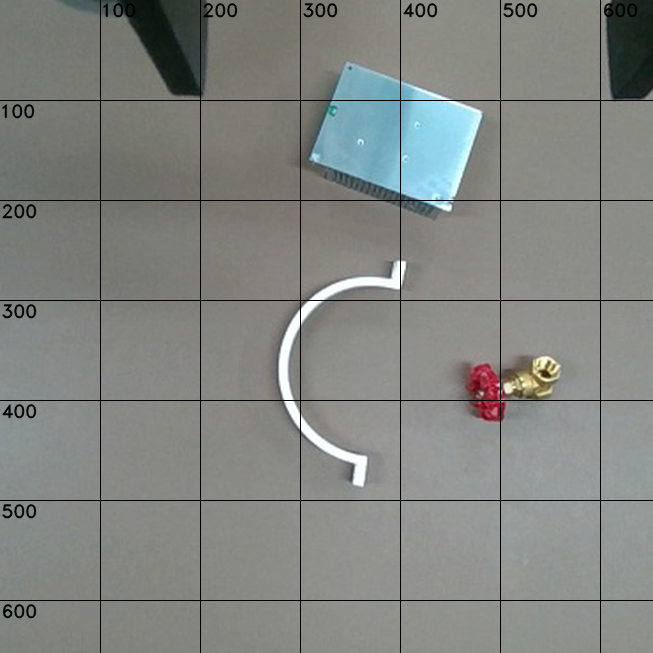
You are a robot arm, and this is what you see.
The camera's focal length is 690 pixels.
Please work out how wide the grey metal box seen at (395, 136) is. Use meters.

0.131m

